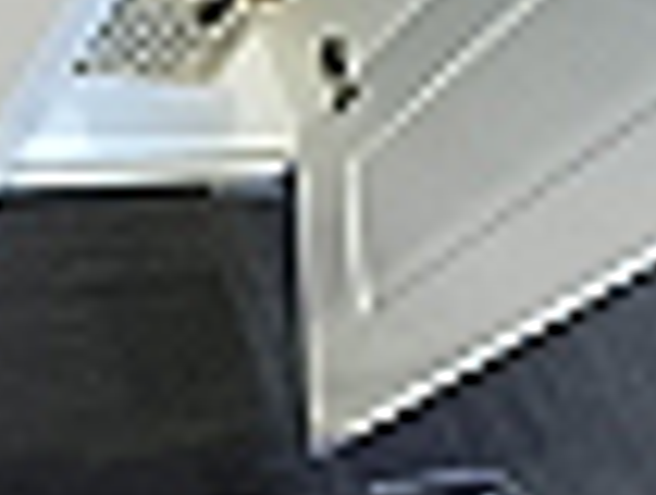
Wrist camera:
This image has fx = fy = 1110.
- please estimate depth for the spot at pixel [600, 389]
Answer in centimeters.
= 149.6
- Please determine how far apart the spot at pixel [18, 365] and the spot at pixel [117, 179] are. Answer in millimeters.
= 256
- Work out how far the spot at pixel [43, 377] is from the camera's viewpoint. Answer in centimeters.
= 108.1
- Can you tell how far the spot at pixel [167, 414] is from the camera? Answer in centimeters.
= 113.6
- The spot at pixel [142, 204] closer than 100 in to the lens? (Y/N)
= Y
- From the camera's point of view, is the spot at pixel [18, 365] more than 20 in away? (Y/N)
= Y
